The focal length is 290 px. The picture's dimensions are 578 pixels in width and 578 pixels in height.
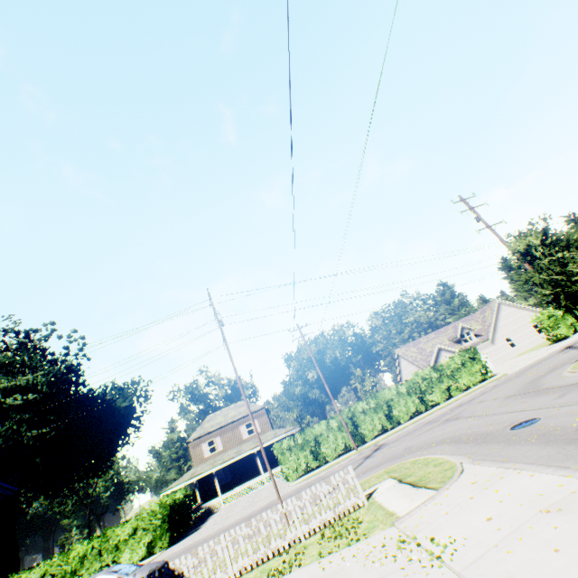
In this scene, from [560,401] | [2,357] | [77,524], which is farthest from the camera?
[77,524]

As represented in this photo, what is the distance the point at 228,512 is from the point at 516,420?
81.1 ft

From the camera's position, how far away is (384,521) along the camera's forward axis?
27.1 feet

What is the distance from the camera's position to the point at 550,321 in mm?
31250

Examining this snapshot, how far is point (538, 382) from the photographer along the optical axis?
16312 mm

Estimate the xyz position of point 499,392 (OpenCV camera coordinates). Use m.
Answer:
(13.86, 6.80, 19.00)

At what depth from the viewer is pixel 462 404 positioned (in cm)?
2169

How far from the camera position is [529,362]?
2598cm

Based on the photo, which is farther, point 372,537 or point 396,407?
point 396,407

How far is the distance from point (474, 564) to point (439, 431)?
1307 cm

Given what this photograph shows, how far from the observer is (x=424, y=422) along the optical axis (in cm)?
2203

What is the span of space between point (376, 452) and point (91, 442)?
47942 millimetres

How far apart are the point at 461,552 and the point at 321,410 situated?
72.3 meters

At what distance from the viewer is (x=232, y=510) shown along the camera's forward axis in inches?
993

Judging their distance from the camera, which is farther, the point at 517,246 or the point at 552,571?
the point at 517,246

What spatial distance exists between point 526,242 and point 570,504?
12.9 m

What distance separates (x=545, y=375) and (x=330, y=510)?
1535 centimetres

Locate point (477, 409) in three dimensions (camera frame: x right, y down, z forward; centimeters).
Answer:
(1119, 716, 1717)

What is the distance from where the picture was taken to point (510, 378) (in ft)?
73.8

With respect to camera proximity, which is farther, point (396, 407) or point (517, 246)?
point (396, 407)

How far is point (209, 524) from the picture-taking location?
78.3ft

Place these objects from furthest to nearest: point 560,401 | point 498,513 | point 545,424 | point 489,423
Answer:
point 489,423 > point 560,401 > point 545,424 > point 498,513

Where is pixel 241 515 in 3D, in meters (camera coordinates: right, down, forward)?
(-3.37, 16.08, 20.55)
